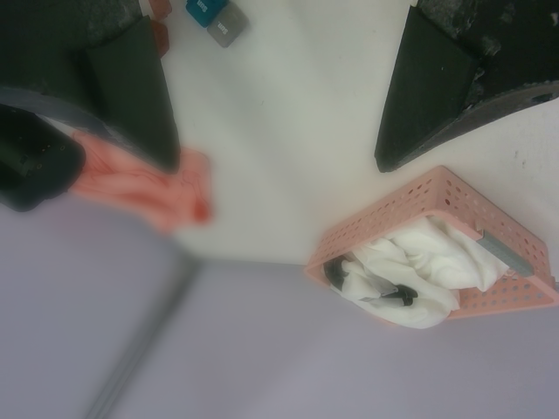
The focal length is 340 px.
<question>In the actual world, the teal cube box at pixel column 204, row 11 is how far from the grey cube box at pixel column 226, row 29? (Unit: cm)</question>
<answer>2.7 centimeters</answer>
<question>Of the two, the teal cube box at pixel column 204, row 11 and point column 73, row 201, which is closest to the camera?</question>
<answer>the teal cube box at pixel column 204, row 11</answer>
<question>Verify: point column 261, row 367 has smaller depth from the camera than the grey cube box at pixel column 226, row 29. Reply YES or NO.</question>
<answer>NO</answer>
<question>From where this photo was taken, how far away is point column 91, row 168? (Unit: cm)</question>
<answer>67.2 centimeters</answer>
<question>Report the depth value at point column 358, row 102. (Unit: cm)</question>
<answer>38.5 centimeters</answer>
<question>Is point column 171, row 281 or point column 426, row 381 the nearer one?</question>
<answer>point column 426, row 381</answer>
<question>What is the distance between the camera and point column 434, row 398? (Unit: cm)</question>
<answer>50.9 centimeters</answer>
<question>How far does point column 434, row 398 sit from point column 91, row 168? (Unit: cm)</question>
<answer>72.7 centimeters</answer>
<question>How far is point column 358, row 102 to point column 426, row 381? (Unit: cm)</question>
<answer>44.0 centimeters</answer>
